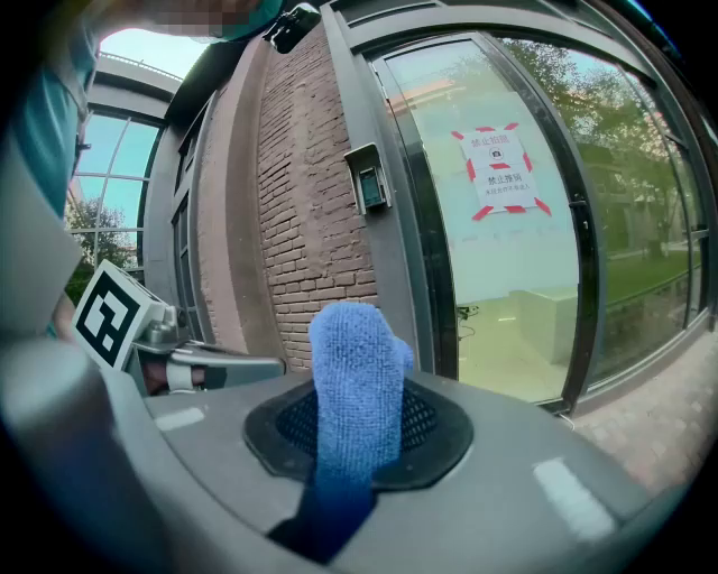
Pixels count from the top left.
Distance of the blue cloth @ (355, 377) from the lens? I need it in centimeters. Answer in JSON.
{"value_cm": 6.4}
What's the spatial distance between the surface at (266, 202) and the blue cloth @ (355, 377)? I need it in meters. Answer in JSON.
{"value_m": 1.297}
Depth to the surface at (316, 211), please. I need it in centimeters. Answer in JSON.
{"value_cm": 87.2}
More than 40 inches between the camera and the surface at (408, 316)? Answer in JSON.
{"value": false}
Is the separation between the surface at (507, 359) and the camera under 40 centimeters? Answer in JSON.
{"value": false}
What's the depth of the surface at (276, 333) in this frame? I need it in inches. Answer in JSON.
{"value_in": 43.2}
